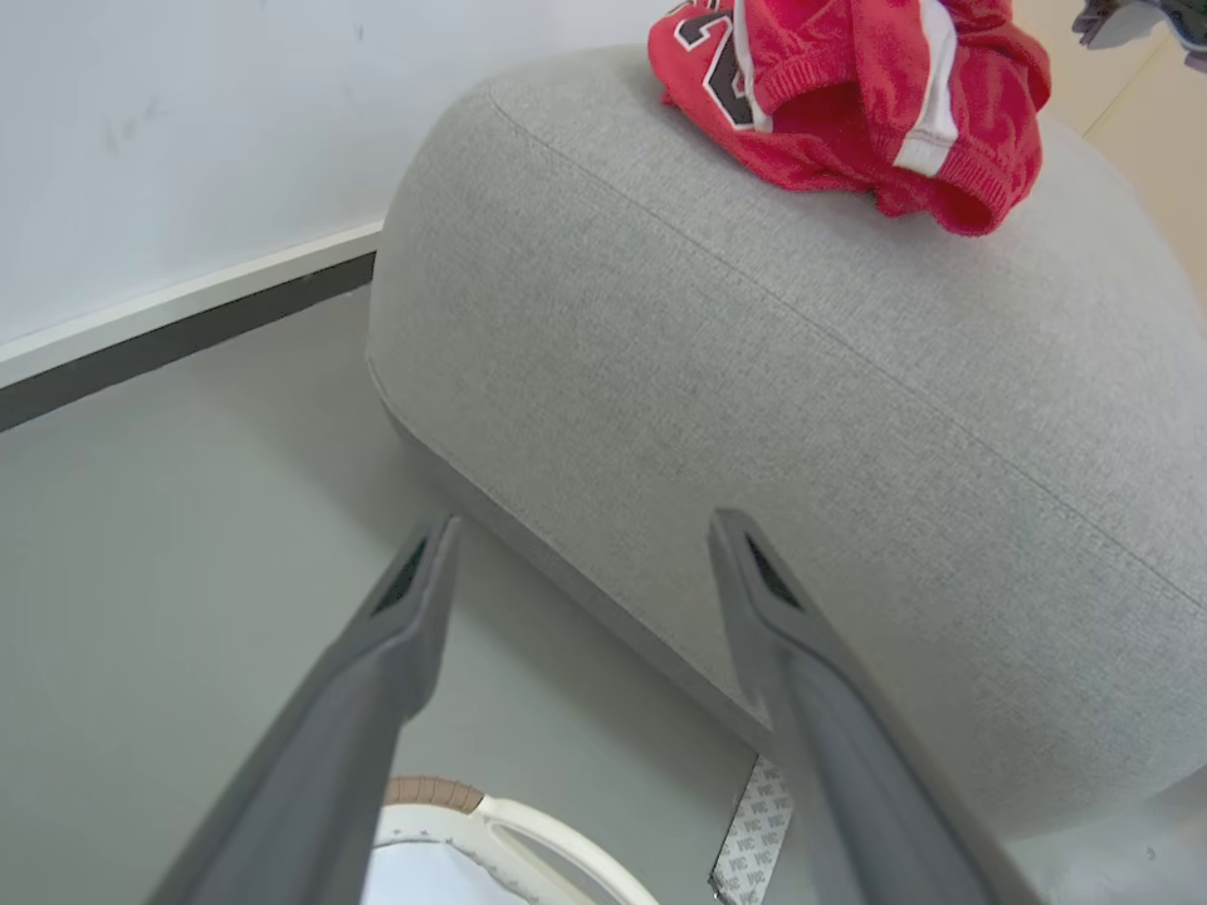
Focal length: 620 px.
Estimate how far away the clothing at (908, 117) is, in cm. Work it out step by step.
True size ≈ 16.5 cm
Edge pixels: (689, 117), (1035, 117)
Size in pixels = 1035 - 689 = 346 px
Depth = focal length · true size / size in pixels = 620 · 16.5 / 346 = 29.6 cm
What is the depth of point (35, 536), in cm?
41.8
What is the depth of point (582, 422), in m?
0.350
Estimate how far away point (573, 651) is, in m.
0.504
